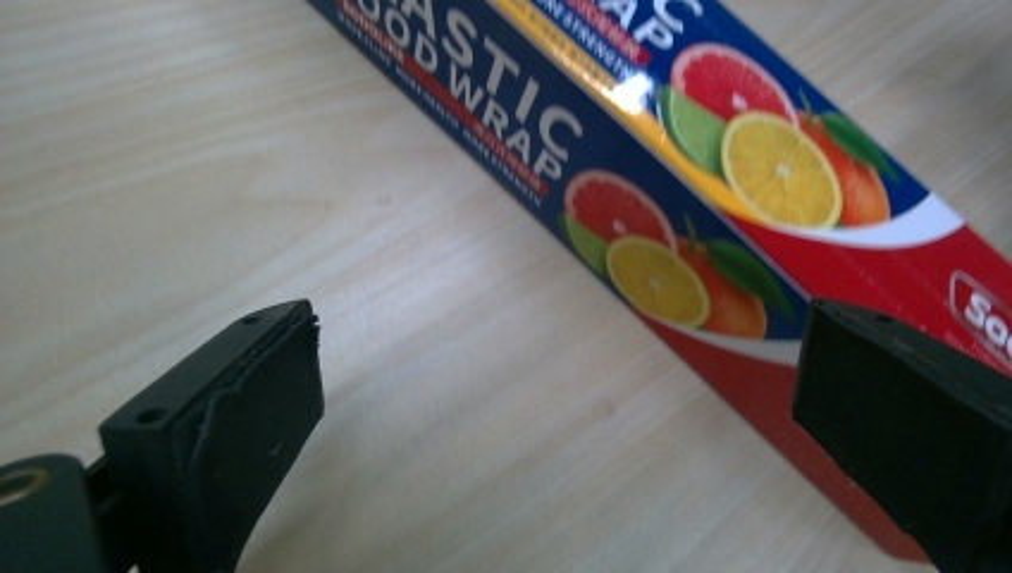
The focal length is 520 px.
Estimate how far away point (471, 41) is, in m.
0.124
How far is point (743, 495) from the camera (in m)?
0.143
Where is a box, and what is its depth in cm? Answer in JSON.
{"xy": [726, 199], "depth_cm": 10.9}
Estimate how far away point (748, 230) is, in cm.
10.9
